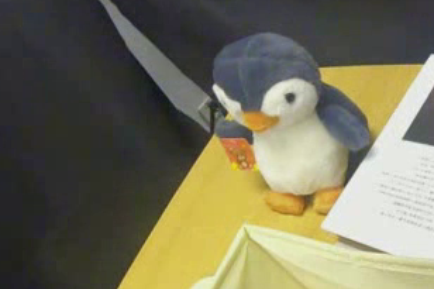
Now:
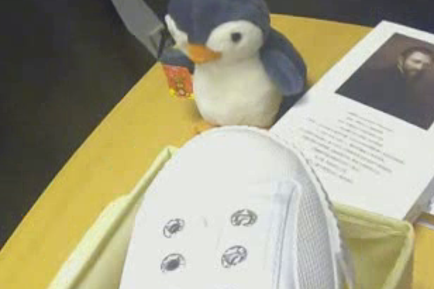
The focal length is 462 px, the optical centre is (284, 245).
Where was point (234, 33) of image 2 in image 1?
[287, 93]
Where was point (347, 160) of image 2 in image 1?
[430, 208]
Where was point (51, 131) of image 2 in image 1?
[120, 215]
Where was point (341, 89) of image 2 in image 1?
[408, 135]
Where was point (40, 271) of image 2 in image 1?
out of view
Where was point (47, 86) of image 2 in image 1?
[107, 171]
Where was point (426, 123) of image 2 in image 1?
out of view
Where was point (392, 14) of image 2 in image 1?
out of view
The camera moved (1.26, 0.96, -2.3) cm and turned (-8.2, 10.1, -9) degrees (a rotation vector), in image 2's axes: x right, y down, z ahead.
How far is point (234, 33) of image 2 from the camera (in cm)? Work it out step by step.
Same point in image 1: (287, 93)
Lens distortion: too large to triangulate
Depth ≈ 39.5 cm
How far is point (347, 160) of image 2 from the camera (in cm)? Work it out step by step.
Same point in image 1: (430, 208)
Lens distortion: too large to triangulate
Depth ≈ 43.0 cm
